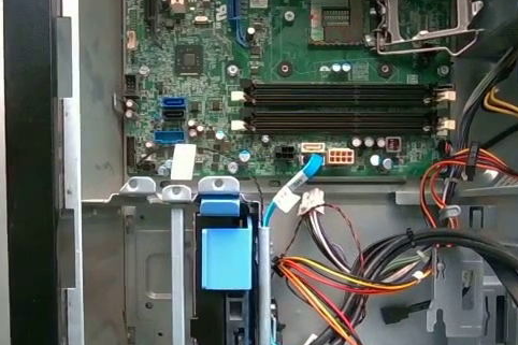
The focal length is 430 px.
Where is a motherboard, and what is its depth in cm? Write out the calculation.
Pixel: (269, 63)
Endpoints: (126, 69), (450, 69)
Span in the image = 450 − 126 = 324 px
True span ≈ 24.2 cm
Distance = focal length × true span ÷ span in the image = 430 × 24.2 ÷ 324 = 32.1 cm
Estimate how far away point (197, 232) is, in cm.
18.3
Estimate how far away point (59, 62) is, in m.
0.166
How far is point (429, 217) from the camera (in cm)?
30.5
